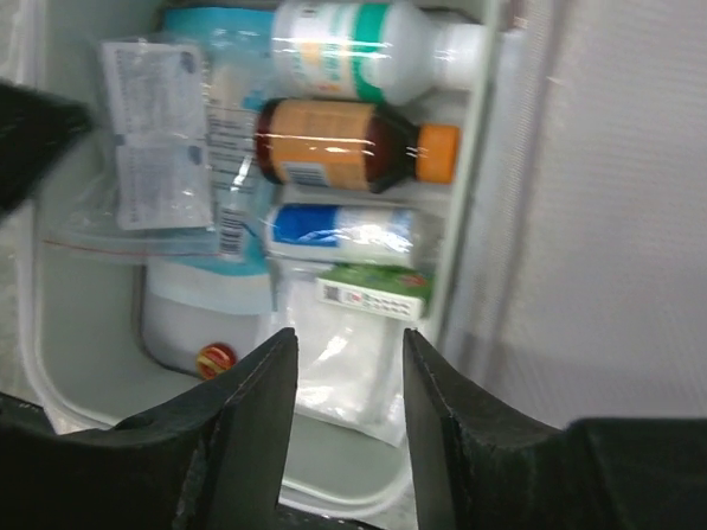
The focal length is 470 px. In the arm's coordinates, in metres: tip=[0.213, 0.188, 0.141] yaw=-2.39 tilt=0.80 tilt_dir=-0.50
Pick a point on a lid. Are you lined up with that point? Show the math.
Lid: at (439, 139)
Spot straight below the gripper: (406, 301)
Error right in the picture ≈ 0.014 m
Error up in the picture ≈ 0.076 m
Picture right, in the arm's axes = (cos(yaw), sin(yaw)) = (cos(-2.39), sin(-2.39)) = (-0.731, -0.683)
Picture up, in the arm's axes = (-sin(yaw), cos(yaw)) = (0.683, -0.731)
Move = error right · picture right + error up · picture up = 0.014 · (-0.731, -0.683) + 0.076 · (0.683, -0.731) = (0.042, -0.065) m
Target = tip + move = (0.213, 0.188) + (0.042, -0.065) = (0.255, 0.123) m
Length of the move = √(0.042² + (-0.065)²) = 0.077 m
Lined up (within 0.02 m)? 0.077 ≥ 0.02, so no
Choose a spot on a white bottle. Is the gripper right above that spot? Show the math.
White bottle: at (336, 50)
Spot straight below the gripper: (406, 301)
Error right in the picture ≈ -0.033 m
Error up in the picture ≈ 0.117 m
Picture right, in the arm's axes = (cos(yaw), sin(yaw)) = (cos(-2.39), sin(-2.39)) = (-0.731, -0.683)
Picture up, in the arm's axes = (-sin(yaw), cos(yaw)) = (0.683, -0.731)
Move = error right · picture right + error up · picture up = -0.033 · (-0.731, -0.683) + 0.117 · (0.683, -0.731) = (0.104, -0.063) m
Target = tip + move = (0.213, 0.188) + (0.104, -0.063) = (0.317, 0.125) m
Length of the move = √(0.104² + (-0.063)²) = 0.122 m
Lined up (within 0.02 m)? 0.122 ≥ 0.02, so no
